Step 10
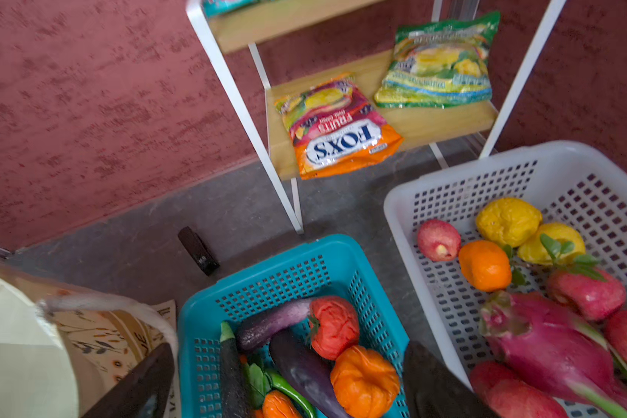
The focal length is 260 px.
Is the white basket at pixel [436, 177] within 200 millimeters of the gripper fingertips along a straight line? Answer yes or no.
No
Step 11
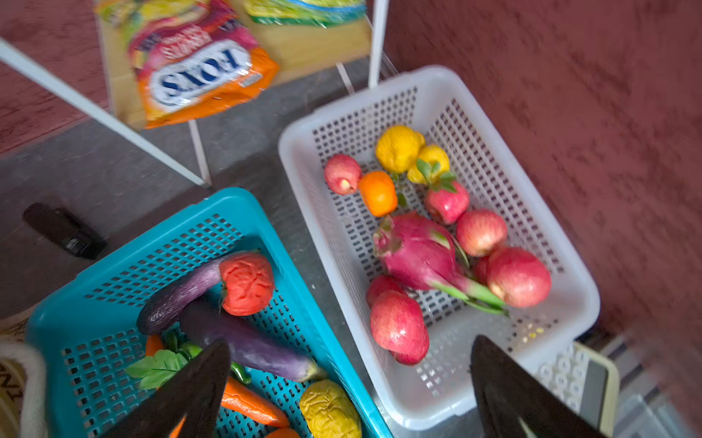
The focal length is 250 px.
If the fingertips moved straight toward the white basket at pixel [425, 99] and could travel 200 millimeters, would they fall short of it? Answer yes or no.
Yes
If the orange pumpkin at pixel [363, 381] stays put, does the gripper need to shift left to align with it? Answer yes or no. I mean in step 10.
No
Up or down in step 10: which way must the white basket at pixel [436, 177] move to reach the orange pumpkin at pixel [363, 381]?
Down
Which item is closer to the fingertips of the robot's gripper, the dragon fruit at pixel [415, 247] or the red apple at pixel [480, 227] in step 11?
The dragon fruit
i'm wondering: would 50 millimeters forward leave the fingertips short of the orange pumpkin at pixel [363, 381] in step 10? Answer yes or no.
Yes
